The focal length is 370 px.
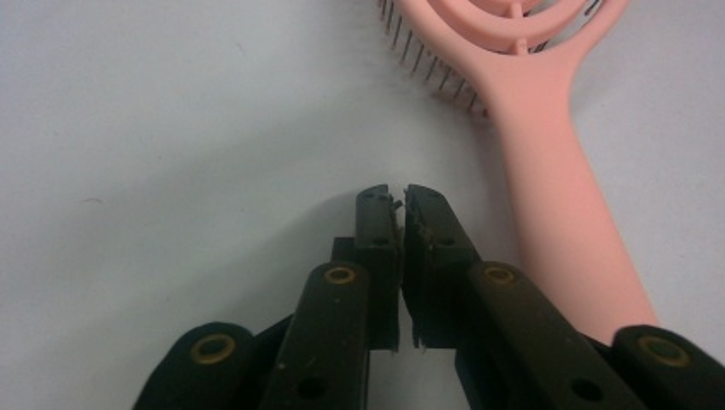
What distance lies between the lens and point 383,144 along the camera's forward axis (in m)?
0.119

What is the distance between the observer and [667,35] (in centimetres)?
12.7

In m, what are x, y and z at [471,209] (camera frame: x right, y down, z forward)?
(0.033, 0.001, 0.113)

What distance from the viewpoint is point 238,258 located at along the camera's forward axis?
110 mm

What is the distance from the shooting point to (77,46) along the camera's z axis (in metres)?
0.130

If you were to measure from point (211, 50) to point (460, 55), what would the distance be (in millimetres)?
86

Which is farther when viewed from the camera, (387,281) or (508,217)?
(508,217)

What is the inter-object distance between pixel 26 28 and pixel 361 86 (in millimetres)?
122

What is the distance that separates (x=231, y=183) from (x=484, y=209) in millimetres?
79

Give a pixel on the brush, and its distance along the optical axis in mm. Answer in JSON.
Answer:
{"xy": [554, 181], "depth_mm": 89}

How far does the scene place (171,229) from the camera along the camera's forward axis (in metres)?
0.113

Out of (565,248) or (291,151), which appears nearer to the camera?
(565,248)

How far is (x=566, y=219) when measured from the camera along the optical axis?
85 mm

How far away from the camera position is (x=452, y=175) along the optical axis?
11.6cm

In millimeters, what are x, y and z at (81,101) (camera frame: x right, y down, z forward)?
(-95, -35, 124)

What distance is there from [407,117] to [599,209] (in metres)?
0.061

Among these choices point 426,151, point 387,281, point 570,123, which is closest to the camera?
point 387,281

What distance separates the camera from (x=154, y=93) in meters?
0.125
